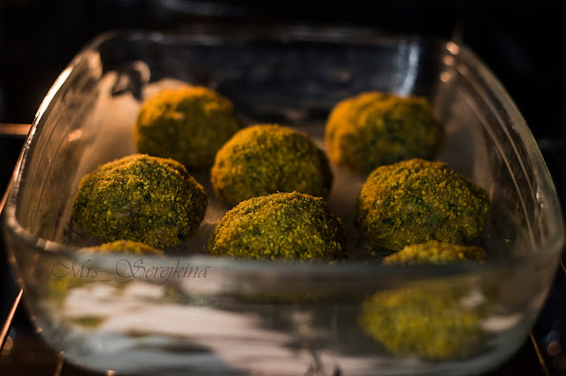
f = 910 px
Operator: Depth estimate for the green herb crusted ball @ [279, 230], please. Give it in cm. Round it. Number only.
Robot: 36
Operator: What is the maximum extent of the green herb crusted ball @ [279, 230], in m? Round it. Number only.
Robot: 0.05
